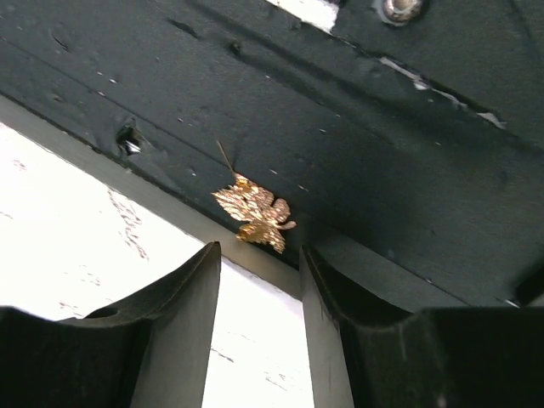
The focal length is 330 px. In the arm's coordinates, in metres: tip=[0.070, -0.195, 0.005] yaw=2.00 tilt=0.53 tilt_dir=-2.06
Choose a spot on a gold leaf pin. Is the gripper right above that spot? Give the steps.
Gold leaf pin: at (250, 203)
Spot straight below the gripper: (262, 245)
Offset right in the picture ≈ -0.004 m
Offset up in the picture ≈ 0.023 m
Picture right, in the arm's axes = (cos(yaw), sin(yaw)) = (cos(2.00), sin(2.00)) = (-0.416, 0.909)
Picture up, in the arm's axes = (-sin(yaw), cos(yaw)) = (-0.909, -0.416)
Move = offset right × picture right + offset up × picture up = -0.004 × (-0.416, 0.909) + 0.023 × (-0.909, -0.416) = (-0.019, -0.013) m
Target = tip + move = (0.070, -0.195) + (-0.019, -0.013) = (0.051, -0.208) m
Distance to move = √((-0.019)² + (-0.013)²) = 0.023 m
Lined up (within 0.02 m)? 0.023 ≥ 0.02, so no
